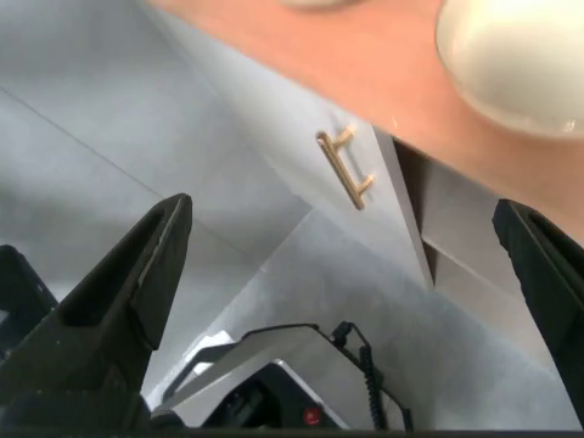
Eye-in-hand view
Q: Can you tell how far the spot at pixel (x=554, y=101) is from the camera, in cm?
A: About 22.0 centimetres from the camera.
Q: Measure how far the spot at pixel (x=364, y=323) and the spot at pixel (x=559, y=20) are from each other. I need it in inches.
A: Looks like 33.9 inches.
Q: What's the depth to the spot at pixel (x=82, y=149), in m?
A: 0.675 metres.
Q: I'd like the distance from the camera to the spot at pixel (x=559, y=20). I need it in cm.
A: I'd say 23.7 centimetres.
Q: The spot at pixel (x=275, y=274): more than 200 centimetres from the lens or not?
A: No
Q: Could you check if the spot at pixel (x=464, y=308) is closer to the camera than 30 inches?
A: No
